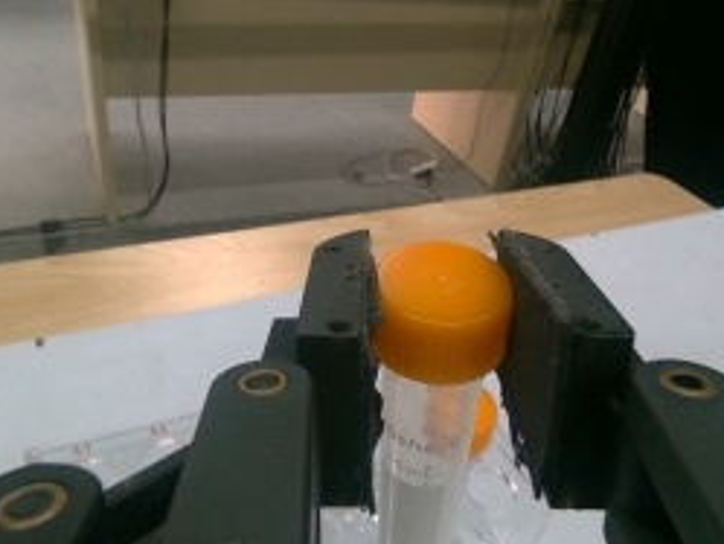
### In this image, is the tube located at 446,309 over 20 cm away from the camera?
nope

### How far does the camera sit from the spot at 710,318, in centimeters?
43.0 cm

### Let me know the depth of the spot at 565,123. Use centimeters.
155.6 cm

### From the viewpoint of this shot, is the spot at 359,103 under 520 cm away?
yep

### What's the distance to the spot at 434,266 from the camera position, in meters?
0.113 m

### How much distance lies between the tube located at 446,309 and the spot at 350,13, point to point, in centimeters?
151.3 cm

